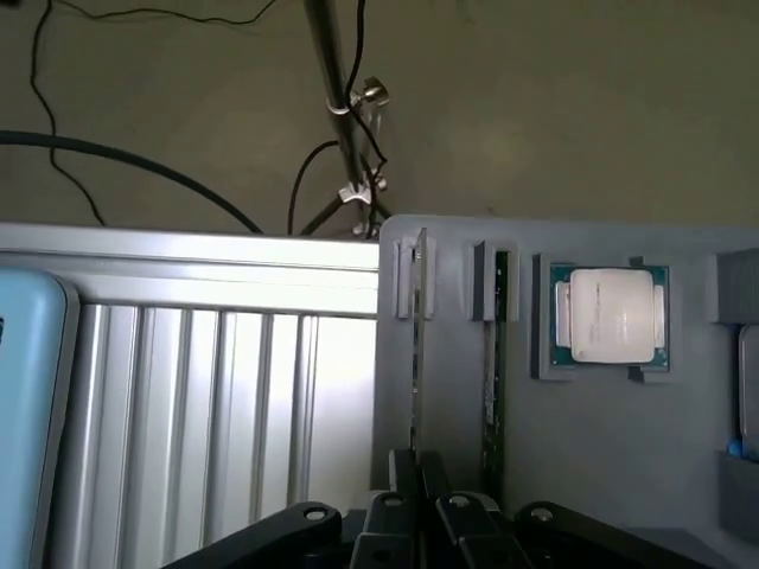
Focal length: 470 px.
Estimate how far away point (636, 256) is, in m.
0.218
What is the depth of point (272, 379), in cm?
22.7
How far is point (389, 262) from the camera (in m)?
0.216
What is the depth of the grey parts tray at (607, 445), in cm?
22.1
